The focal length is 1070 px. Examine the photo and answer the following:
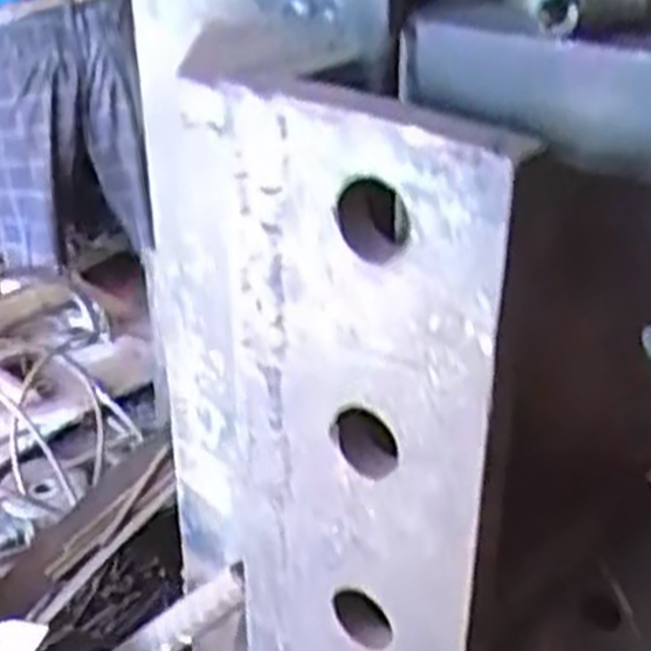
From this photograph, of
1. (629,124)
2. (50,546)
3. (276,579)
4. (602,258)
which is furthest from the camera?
(50,546)

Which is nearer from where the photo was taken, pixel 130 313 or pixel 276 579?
pixel 276 579

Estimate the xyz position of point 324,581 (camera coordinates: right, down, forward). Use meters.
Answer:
(-0.001, 0.114, 0.470)

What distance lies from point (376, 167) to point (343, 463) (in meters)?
0.13

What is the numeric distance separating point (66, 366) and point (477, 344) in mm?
682

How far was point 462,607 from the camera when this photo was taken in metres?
0.42

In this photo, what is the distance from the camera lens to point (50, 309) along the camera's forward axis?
108.8 centimetres

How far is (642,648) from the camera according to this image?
0.74m

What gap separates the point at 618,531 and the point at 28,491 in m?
0.49

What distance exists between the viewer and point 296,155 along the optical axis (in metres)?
0.39

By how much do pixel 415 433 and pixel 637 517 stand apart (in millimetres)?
316

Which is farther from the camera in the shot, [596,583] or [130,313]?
[130,313]

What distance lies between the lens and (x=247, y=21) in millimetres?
502

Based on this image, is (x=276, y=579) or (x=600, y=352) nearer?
(x=276, y=579)

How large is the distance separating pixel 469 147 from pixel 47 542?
555mm

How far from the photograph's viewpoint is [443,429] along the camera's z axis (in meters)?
0.39

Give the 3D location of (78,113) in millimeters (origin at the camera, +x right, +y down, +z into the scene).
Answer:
(-509, -438, 2195)

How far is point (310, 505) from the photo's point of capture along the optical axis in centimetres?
46.1

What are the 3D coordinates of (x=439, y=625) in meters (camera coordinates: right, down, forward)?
(0.047, 0.123, 0.438)

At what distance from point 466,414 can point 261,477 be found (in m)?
0.13

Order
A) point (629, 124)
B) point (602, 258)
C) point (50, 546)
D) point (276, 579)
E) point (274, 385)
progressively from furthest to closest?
point (50, 546) > point (602, 258) > point (276, 579) > point (274, 385) > point (629, 124)

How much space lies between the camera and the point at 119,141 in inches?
92.14

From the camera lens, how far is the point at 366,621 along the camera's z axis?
18.45 inches
